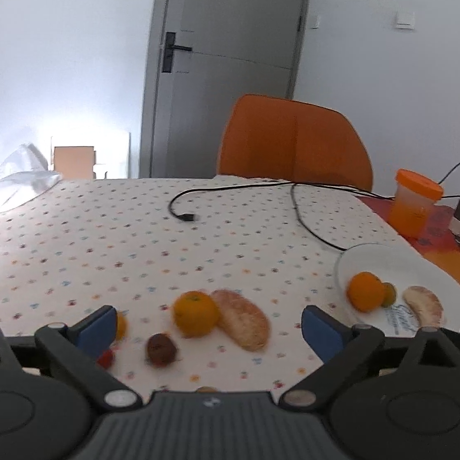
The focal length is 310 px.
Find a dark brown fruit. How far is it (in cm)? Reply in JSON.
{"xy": [160, 349], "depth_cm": 21.6}
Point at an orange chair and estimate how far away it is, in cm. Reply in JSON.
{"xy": [292, 142], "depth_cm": 80.4}
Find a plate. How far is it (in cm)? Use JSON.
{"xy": [379, 258], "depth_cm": 34.8}
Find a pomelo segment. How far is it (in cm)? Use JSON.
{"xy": [243, 325], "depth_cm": 25.4}
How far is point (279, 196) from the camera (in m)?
0.548
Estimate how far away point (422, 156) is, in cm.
87.0
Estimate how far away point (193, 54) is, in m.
1.442
